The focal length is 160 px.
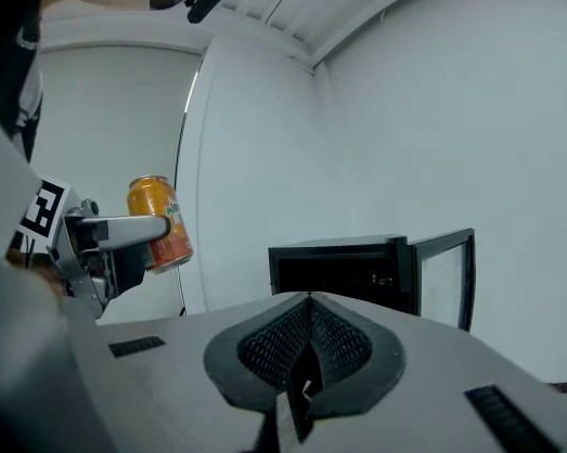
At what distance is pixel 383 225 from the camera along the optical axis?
0.950m

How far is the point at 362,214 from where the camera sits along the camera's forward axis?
1065mm

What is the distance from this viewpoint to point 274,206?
0.983 metres

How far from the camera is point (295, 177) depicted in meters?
1.074

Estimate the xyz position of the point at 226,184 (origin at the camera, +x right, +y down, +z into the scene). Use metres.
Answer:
(-0.311, -0.219, 0.852)

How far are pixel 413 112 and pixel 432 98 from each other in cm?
15.0

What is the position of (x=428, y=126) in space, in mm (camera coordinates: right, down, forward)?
(834, -586, 627)

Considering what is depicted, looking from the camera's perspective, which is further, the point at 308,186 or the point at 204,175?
the point at 308,186

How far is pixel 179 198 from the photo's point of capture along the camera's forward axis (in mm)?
734

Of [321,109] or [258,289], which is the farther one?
[321,109]

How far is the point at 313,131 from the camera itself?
1201 mm

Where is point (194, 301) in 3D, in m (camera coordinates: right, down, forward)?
(-0.432, 0.361, 0.727)

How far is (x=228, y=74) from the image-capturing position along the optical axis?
866 millimetres

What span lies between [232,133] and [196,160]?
0.274m

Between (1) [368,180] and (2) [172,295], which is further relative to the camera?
(1) [368,180]

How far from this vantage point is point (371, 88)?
2.873 feet

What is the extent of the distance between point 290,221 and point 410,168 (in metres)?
0.824

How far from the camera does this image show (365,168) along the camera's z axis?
1016mm

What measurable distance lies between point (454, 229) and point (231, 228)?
3.958 feet

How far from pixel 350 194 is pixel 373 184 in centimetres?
19.4

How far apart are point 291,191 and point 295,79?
3.619ft
